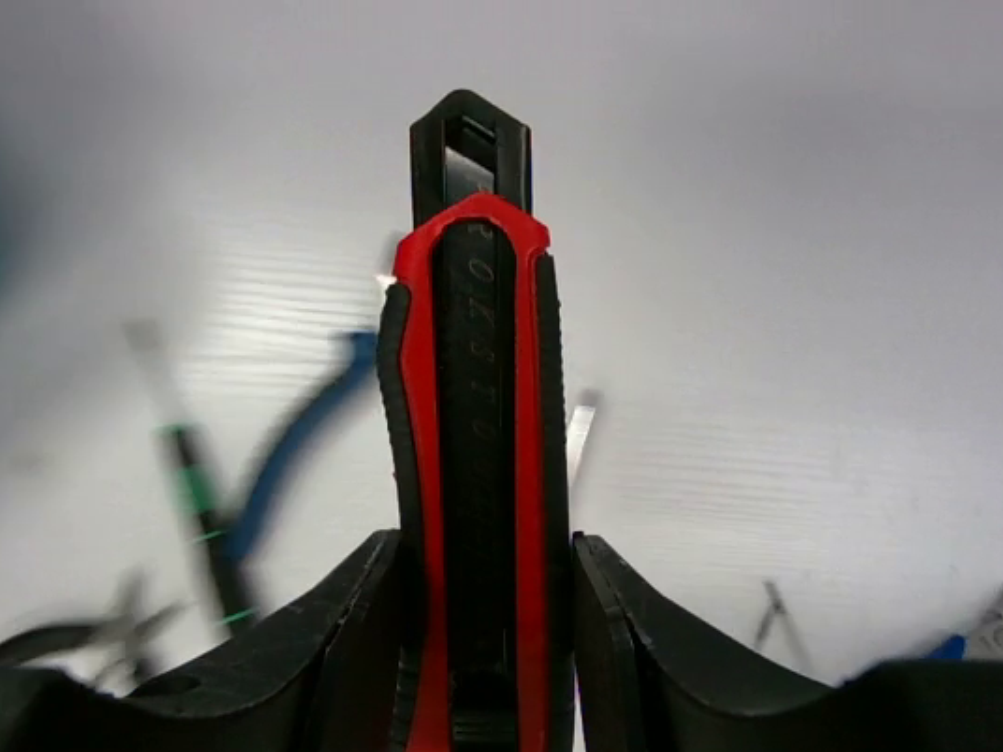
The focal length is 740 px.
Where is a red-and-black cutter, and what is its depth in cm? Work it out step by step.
Position in the image: (468, 328)
Opposite edges: (399, 496), (566, 493)
Size in pixels = sqrt((566 - 399)^2 + (496 - 493)^2) = 167 px
Physical size: about 2.9 cm
Depth = focal length * physical size / size in pixels = 740 * 2.9 / 167 = 12.9 cm
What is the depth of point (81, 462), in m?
0.315
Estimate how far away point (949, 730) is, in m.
0.031
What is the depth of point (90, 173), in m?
0.316
